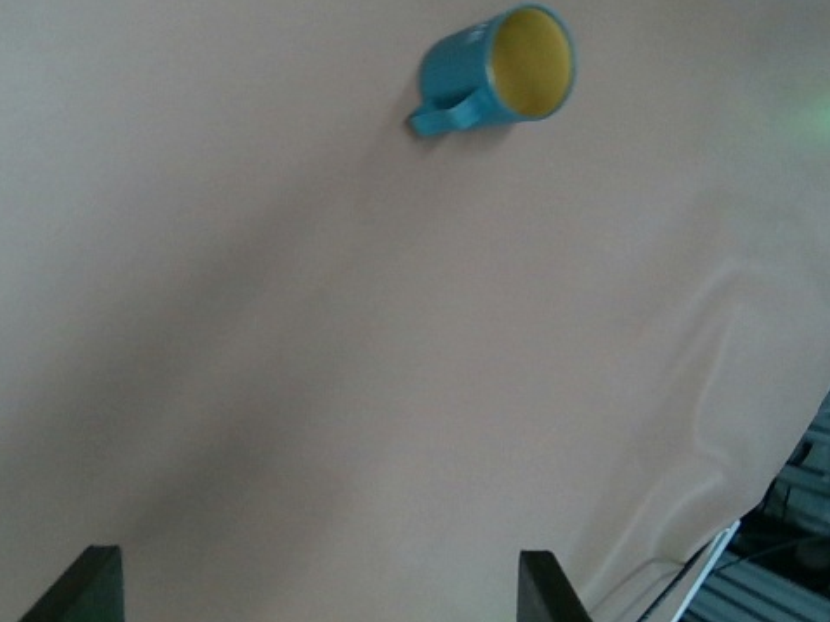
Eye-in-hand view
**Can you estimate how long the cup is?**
11.6 centimeters

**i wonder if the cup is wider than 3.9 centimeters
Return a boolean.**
true

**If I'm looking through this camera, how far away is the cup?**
52.7 centimeters

